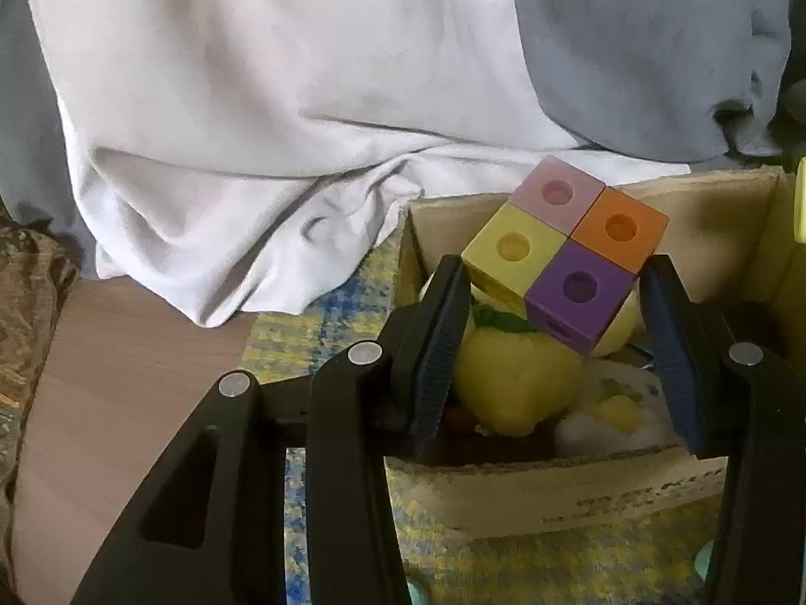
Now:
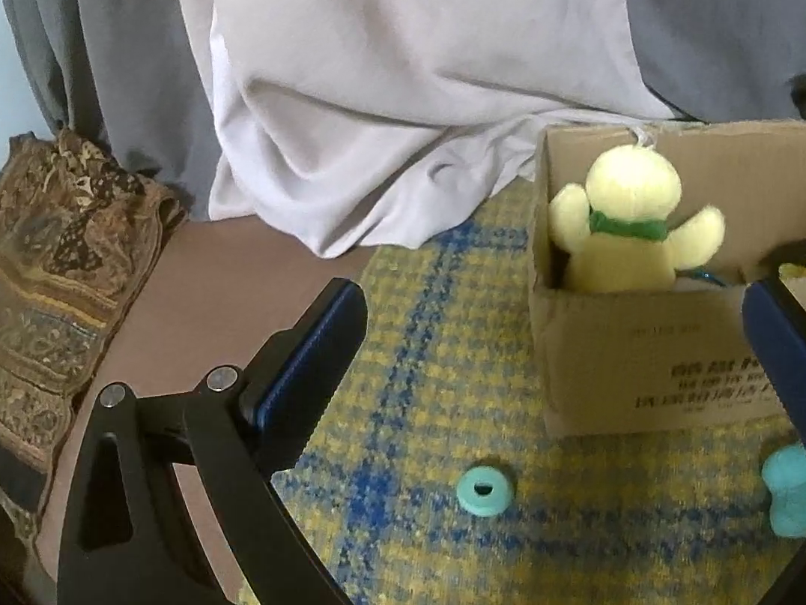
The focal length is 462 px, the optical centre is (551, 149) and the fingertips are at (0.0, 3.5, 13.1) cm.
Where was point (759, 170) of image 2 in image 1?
[676, 230]
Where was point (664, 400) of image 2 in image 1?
[575, 516]
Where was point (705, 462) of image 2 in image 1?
[631, 555]
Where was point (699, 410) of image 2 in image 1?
[617, 514]
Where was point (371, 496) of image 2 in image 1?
[292, 604]
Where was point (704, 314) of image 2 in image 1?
[603, 472]
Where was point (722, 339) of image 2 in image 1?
[631, 481]
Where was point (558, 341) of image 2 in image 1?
[435, 501]
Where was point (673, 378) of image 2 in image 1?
[580, 506]
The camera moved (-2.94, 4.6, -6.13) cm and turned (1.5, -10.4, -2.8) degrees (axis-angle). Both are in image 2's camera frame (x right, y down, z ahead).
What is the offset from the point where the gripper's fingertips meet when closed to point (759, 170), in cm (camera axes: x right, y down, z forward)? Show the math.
Same point in image 1: (676, 230)
Lens distortion: small
Without the rotation = (676, 230) rotated by (-1.5, 10.4, 2.8) degrees = (768, 257)
Shift in y = 257 - 170 = 87 px
Pixels from centre = 257 - 149 = 108 px
Depth = (focal length * move down - pixels from centre * move ahead) / shift = (462 * 4.6 - 108 * (-6.13)) / 87 = (2125.2 - (-662.04)) / 87 = 2787.24 / 87 = 32.0 cm
Right of the camera: about 15.6 cm
Down from the camera: about 1.6 cm
From the fingertips = (right, down, depth) - fingertips = (15.6, 1.6, 32.0) - (0.0, 3.5, 13.1) = (15.6, -1.9, 18.9) cm
Is that point where the fingertips would close? no
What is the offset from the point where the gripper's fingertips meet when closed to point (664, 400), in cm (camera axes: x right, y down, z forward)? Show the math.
Same point in image 1: (575, 516)
Lens distortion: too large to triangulate
Estimated depth: about 22.7 cm
Right of the camera: about 6.4 cm
Down from the camera: about 14.2 cm
From the fingertips = (right, down, depth) - fingertips = (6.4, 14.2, 22.7) - (0.0, 3.5, 13.1) = (6.4, 10.7, 9.6) cm
Is that point where the fingertips would close? no
